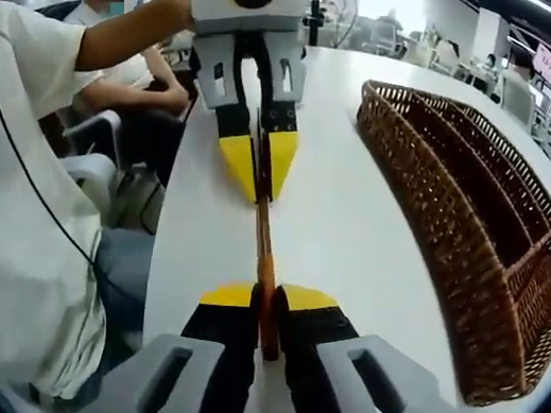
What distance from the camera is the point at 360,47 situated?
228.4cm

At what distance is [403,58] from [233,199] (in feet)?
12.461

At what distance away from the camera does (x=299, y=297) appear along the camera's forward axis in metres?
0.096

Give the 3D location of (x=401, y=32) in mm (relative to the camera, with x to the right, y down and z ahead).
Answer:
(2020, -2604, 2256)

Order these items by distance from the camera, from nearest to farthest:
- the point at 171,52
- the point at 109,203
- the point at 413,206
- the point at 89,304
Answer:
the point at 413,206 < the point at 89,304 < the point at 109,203 < the point at 171,52

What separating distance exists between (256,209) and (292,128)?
63mm

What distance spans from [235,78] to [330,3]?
2.934 meters

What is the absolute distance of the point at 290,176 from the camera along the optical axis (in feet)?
0.613

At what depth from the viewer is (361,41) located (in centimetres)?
224.3

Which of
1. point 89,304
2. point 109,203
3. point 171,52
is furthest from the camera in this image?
point 171,52

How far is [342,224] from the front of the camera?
0.159 meters

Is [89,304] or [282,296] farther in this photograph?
[89,304]

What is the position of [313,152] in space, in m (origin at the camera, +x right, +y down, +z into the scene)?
(0.037, -0.052, 0.211)

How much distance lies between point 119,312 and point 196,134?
12.31 inches

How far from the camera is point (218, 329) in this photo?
0.069 m

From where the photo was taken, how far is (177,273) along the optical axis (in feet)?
0.408

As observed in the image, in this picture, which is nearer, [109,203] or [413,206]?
[413,206]

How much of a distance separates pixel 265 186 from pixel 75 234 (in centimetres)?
30.1

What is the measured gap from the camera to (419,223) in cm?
15.9

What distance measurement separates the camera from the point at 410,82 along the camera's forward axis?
0.427 metres

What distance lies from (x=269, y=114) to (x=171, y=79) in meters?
0.850

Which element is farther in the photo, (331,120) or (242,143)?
(331,120)

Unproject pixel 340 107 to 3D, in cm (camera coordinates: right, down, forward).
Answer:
(9.3, -13.7, 28.5)
